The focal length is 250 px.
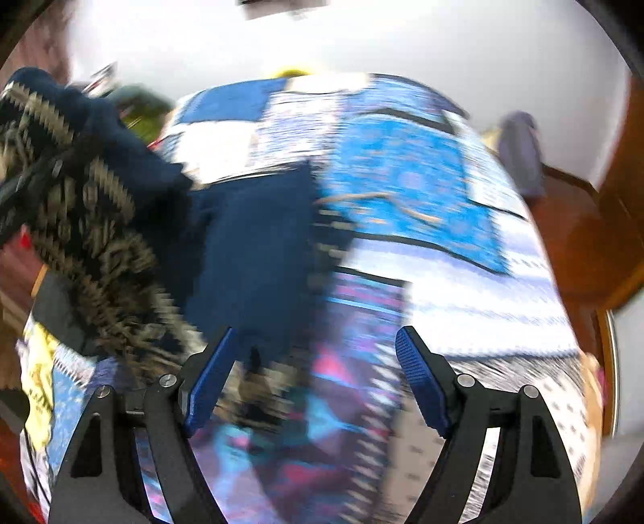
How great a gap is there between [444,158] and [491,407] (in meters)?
0.407

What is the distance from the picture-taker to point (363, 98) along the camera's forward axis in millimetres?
411

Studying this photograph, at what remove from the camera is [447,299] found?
0.734 ft

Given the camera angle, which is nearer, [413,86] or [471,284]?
[471,284]

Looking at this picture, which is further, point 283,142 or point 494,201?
point 283,142

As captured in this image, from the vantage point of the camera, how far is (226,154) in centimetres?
43.9

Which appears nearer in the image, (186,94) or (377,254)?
(377,254)

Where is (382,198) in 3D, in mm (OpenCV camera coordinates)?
(90, -90, 308)

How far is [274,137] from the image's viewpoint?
436mm

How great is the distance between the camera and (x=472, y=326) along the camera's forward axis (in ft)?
0.655

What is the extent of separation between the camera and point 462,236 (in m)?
0.293

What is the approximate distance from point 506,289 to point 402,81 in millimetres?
550

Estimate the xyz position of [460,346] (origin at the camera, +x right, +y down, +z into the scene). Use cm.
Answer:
(13.3, 7.3, 18.9)

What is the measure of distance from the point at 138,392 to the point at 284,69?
1.442 metres

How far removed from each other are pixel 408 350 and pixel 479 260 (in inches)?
9.62

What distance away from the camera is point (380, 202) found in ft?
0.986

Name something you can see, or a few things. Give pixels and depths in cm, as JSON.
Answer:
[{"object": "patchwork-covered bed", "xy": [423, 194], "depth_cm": 32.6}]

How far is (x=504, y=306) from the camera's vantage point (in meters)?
0.216
